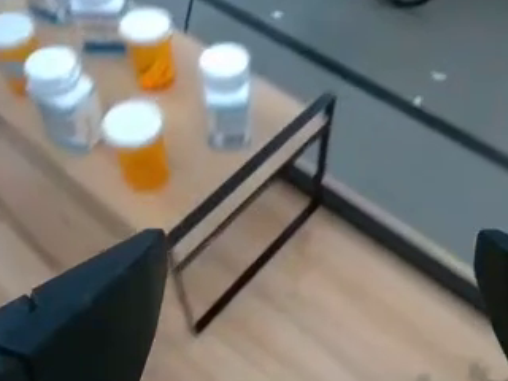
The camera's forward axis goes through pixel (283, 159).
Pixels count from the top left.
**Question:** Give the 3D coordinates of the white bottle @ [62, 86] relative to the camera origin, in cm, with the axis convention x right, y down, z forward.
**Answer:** (-16.8, -5.7, 40.1)

